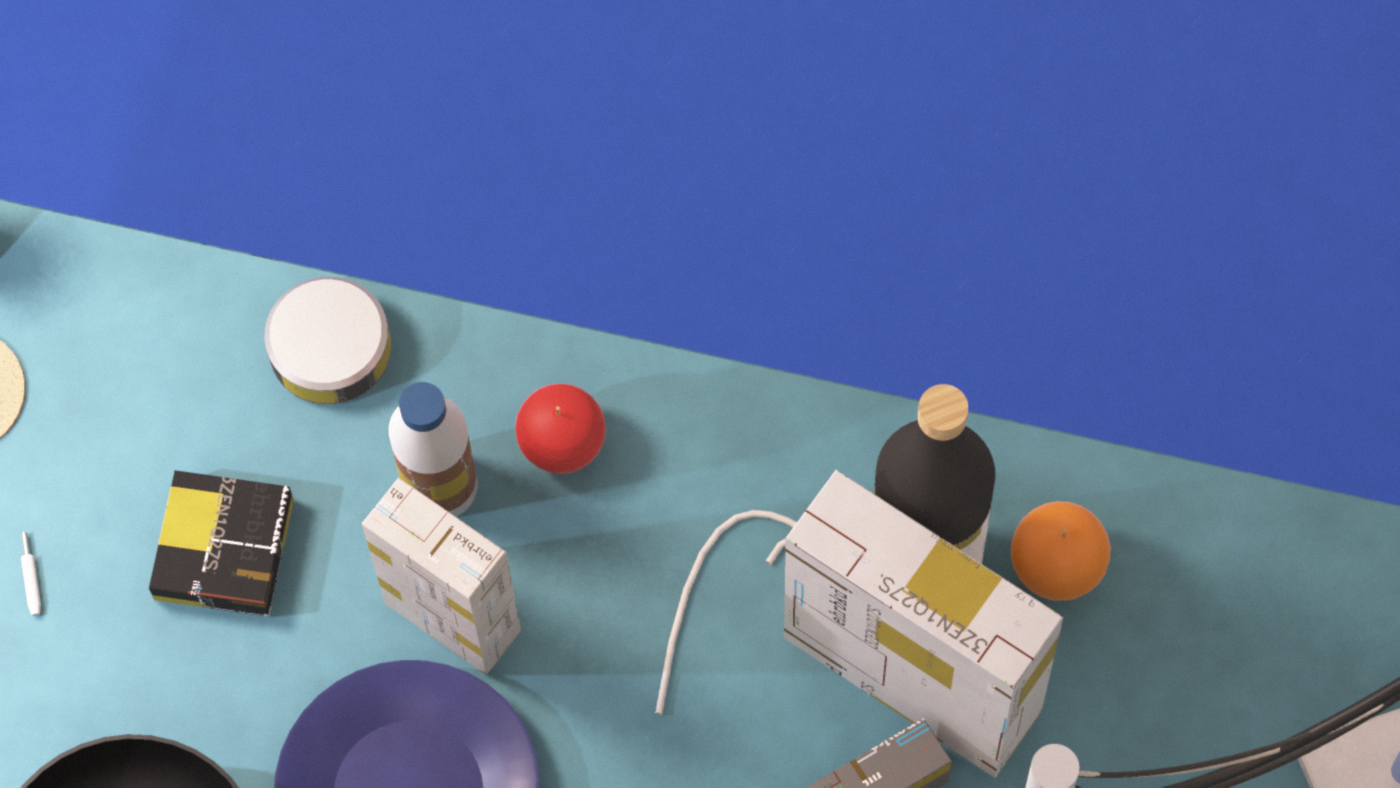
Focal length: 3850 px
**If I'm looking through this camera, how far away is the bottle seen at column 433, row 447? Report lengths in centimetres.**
252 cm

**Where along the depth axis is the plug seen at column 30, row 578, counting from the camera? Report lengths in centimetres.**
261 cm

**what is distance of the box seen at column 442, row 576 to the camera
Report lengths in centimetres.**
244 cm

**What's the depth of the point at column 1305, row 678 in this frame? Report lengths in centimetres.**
258 cm

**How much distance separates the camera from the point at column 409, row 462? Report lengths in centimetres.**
253 cm

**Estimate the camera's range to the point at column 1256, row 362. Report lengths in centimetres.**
351 cm

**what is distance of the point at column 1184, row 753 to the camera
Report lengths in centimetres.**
256 cm

